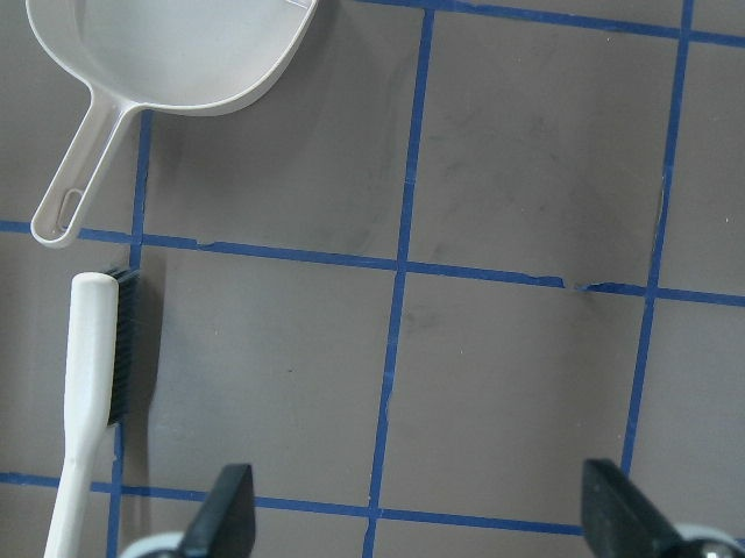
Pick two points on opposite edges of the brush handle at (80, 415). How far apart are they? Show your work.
True span ≈ 3.4 cm
Edge pixels: (64, 414), (107, 418)
Span in pixels = √((107 - 64)² + (418 - 414)²) = 43 px
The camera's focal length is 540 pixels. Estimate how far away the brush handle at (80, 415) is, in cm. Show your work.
Depth = focal length · true span / span in pixels = 540 · 3.4 / 43 = 42.7 cm
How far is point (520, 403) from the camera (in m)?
0.512
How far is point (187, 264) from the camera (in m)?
0.496
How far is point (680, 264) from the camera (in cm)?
50.7
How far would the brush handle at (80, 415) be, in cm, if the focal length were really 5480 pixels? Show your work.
Depth = focal length · true span / span in pixels = 5480 · 3.4 / 43 = 433.3 cm
